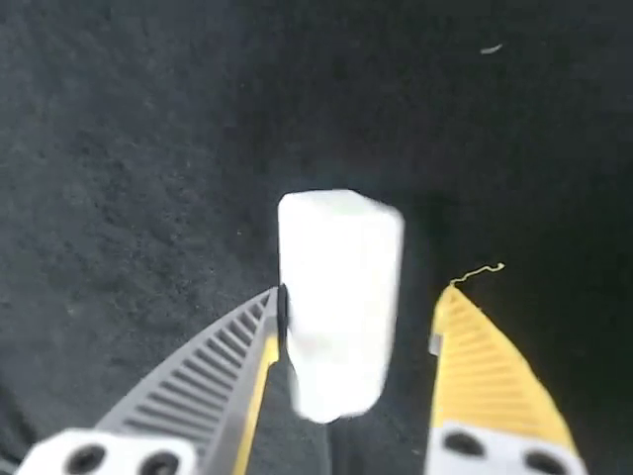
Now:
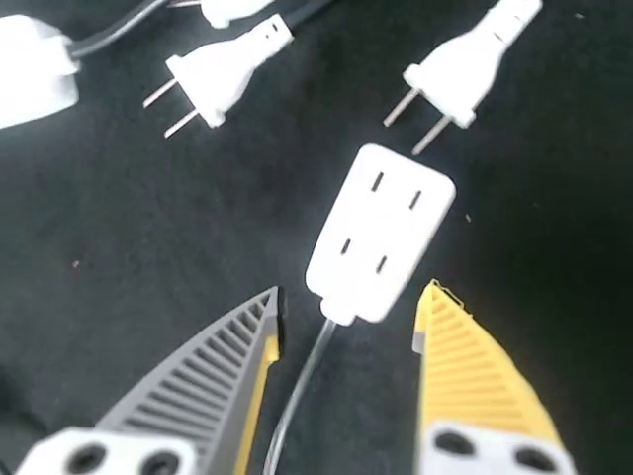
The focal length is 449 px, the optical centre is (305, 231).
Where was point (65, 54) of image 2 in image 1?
out of view
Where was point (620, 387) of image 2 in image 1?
[584, 308]
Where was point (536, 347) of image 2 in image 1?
[511, 242]
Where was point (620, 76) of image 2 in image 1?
out of view
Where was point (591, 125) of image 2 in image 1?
out of view
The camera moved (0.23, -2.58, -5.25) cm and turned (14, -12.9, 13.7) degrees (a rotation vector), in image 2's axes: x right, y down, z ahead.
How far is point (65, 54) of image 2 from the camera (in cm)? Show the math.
Match in image 1: out of view, so can't triangulate
Estimated depth ≈ 15.4 cm
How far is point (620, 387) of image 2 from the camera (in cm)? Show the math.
Match in image 1: (584, 308)
Lens distortion: small
Without the rotation = (584, 308) rotated by (-14, 12.9, -13.7) degrees = (805, 352)
Disparity in x = 805 - 620 = 185 px
Pixels from centre = 805 - 305 = 500 px
Depth = (focal length * move right - pixels from centre * move ahead) / disparity = (449 * 0.23 - 500 * (-5.25)) / 185 = (103.27 - (-2625)) / 185 = 2728.27 / 185 = 14.7 cm
